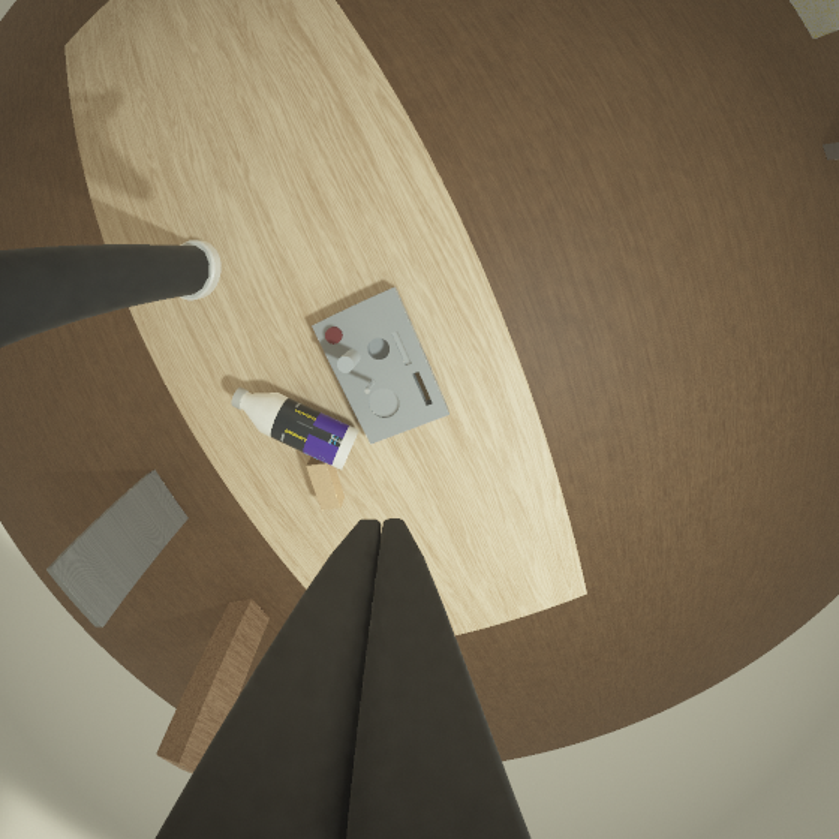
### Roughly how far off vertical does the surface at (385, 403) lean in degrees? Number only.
90

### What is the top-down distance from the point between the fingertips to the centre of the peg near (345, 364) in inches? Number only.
3.8

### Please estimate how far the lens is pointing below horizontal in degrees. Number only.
68

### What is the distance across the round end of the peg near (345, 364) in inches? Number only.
0.8

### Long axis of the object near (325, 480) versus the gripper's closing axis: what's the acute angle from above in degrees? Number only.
81

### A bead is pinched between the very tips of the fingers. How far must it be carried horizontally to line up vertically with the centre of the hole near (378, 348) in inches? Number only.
2.4

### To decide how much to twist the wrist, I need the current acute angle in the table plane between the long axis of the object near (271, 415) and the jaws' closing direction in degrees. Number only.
26

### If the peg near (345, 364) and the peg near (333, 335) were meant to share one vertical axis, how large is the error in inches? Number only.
1.5

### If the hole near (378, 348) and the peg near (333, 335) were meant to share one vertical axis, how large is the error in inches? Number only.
2.4

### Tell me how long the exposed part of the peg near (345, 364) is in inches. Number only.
1.6

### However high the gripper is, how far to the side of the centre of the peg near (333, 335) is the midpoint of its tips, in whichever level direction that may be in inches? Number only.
4.5

